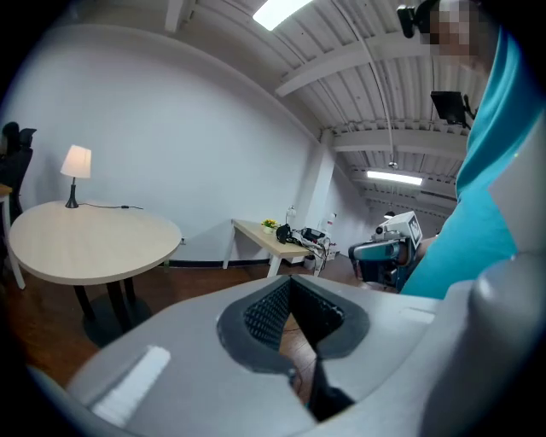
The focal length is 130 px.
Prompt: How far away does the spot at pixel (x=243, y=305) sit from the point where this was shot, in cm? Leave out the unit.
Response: 6.4

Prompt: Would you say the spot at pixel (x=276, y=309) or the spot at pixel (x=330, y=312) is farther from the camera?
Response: spot at pixel (x=276, y=309)

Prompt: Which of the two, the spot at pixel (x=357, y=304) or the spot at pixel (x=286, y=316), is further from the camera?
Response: spot at pixel (x=286, y=316)

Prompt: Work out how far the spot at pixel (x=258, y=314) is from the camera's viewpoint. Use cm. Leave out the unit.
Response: 6.8

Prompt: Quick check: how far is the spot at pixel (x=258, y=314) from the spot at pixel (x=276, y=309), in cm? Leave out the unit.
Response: 2.0

